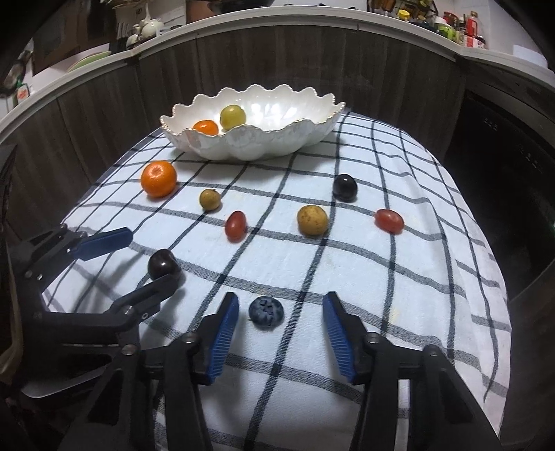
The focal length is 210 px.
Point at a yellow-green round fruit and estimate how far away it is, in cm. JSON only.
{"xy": [311, 218], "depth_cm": 17.0}
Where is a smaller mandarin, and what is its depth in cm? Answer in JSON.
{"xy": [208, 127], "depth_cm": 28.6}
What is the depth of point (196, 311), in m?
0.137
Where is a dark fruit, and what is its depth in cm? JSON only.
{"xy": [346, 188], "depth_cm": 20.2}
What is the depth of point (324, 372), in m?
0.108
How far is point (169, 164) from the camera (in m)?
0.220
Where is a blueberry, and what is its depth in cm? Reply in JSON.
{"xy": [264, 311], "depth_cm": 12.4}
